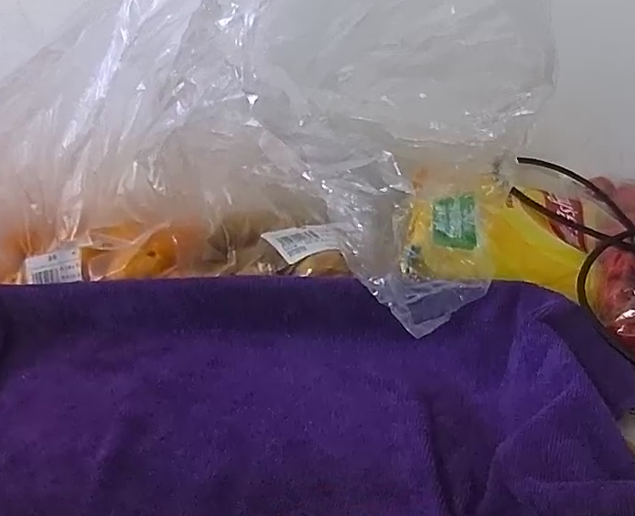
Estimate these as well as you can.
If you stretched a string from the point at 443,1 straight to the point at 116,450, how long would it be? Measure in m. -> 0.221 meters.
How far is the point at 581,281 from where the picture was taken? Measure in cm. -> 24.9 centimeters.
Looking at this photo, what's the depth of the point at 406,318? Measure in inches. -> 8.7 inches.
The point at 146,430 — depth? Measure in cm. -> 23.8 centimeters.
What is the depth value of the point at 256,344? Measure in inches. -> 11.3 inches.
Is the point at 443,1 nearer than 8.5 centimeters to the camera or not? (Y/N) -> N.
